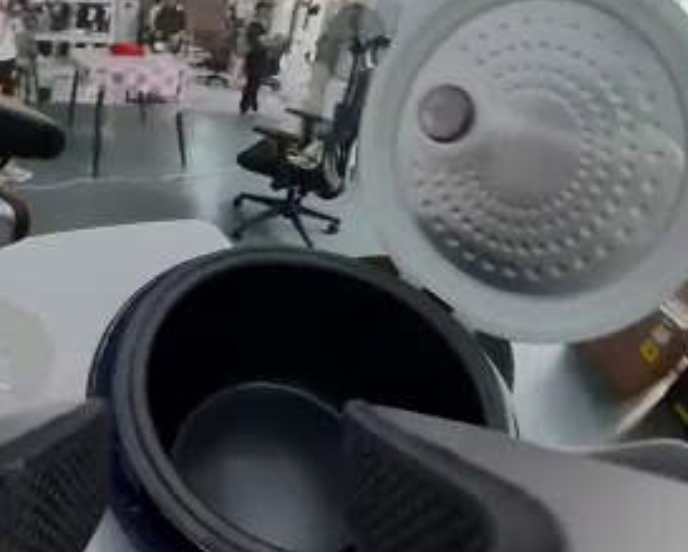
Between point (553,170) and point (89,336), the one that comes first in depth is point (553,170).
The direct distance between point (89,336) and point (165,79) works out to 237.3 cm.
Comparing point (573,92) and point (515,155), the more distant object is point (515,155).
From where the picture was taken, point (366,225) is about 281.5 cm away.
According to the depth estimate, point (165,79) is 216.1 cm from the camera.
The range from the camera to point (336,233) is 257.3 cm.
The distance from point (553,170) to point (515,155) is 3.1 cm.
